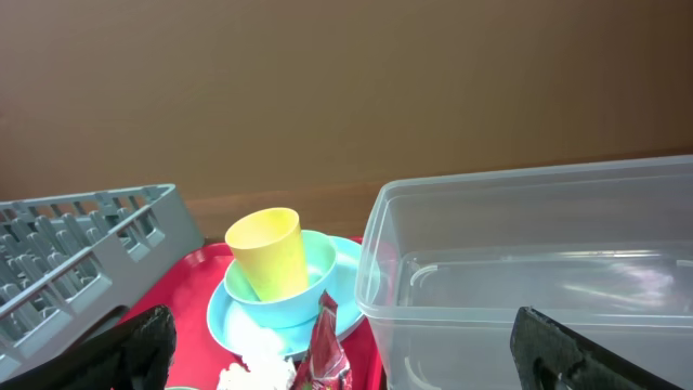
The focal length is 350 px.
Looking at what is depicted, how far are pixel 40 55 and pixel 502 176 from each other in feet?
2.610

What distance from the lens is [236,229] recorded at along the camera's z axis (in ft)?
1.172

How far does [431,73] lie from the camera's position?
538 millimetres

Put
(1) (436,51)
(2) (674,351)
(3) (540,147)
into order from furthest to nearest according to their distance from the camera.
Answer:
(3) (540,147) > (1) (436,51) > (2) (674,351)

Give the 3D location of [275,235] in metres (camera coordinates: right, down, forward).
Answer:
(-0.069, 0.043, 0.359)

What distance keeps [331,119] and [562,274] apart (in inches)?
15.89

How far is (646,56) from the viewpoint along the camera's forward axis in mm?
484

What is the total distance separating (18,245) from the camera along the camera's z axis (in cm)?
58.4

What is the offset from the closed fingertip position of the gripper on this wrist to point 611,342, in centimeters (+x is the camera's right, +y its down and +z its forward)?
(14.2, 4.4, 8.9)

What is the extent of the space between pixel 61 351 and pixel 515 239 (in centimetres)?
45.8

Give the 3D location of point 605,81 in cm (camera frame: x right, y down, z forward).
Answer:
(38.2, -16.3, 50.5)

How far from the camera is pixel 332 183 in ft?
2.146

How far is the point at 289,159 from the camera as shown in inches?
25.46

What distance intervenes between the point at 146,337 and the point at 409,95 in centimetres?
53.6

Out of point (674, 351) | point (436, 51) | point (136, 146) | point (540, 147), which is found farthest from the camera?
point (136, 146)

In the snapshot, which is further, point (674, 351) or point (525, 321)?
point (674, 351)

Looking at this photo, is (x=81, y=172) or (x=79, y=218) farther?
(x=81, y=172)

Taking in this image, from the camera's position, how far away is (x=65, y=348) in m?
0.331

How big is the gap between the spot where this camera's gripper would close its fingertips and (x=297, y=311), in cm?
23.8

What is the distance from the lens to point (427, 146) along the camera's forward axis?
23.37 inches

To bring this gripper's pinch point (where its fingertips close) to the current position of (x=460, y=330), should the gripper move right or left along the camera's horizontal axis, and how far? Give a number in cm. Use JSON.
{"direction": "right", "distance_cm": 6.8}

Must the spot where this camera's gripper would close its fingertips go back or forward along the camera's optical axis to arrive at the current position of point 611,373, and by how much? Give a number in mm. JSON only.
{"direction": "back", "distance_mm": 33}

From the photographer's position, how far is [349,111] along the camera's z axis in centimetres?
58.6

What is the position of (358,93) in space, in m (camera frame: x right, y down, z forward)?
(0.026, -0.162, 0.570)

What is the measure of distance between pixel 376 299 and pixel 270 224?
162mm

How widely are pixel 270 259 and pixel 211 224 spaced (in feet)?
1.036

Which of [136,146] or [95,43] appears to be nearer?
[95,43]
